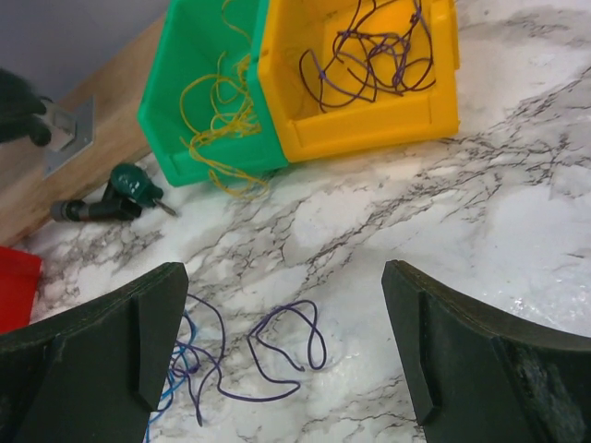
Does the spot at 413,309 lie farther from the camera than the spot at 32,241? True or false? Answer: False
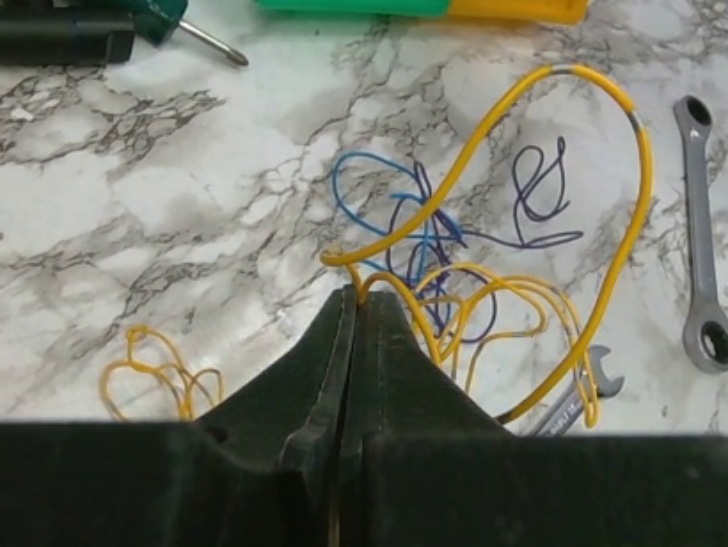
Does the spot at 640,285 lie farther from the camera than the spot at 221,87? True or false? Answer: True
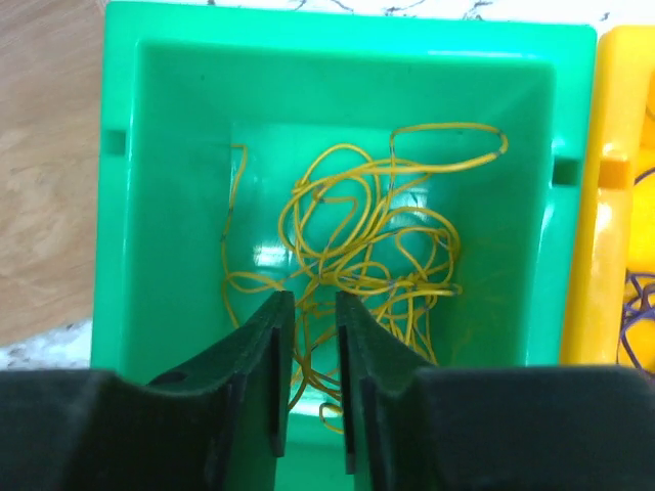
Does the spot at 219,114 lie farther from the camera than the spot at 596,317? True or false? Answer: True
